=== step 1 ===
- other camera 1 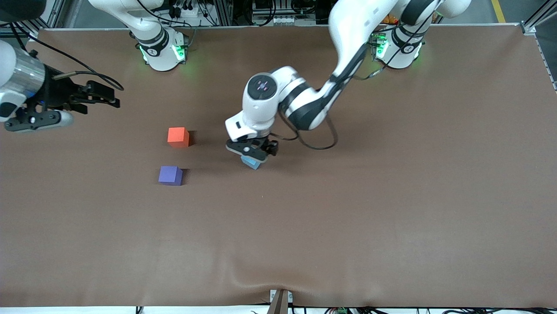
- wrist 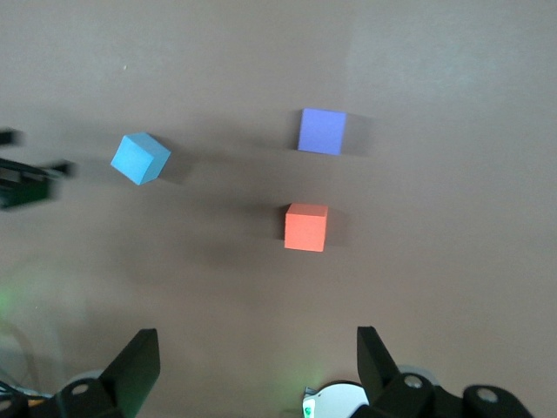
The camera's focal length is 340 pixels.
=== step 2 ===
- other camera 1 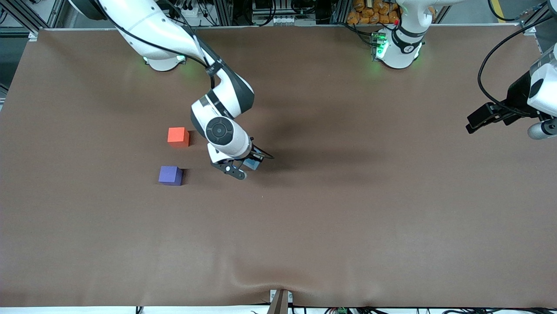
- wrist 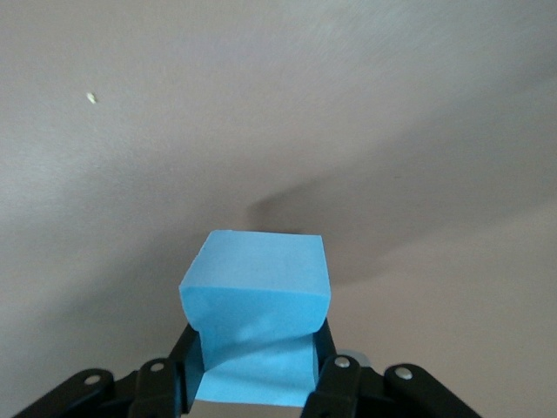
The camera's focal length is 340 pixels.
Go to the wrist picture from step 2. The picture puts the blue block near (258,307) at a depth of 13.6 cm.
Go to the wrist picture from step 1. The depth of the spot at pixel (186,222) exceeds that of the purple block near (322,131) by 16.2 cm.
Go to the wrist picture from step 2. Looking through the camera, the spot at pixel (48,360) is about 26.2 cm away.
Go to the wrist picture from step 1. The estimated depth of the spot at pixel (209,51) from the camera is 54.1 cm.
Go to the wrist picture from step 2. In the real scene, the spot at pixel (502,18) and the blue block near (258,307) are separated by 20.5 cm, point to point.
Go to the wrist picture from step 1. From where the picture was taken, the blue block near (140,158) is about 54.4 cm away.
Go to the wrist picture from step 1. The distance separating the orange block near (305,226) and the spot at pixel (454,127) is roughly 27.3 cm.
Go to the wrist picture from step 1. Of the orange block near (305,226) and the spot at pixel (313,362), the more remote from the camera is the spot at pixel (313,362).
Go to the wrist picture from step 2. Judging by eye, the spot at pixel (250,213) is 22.5 cm from the camera.
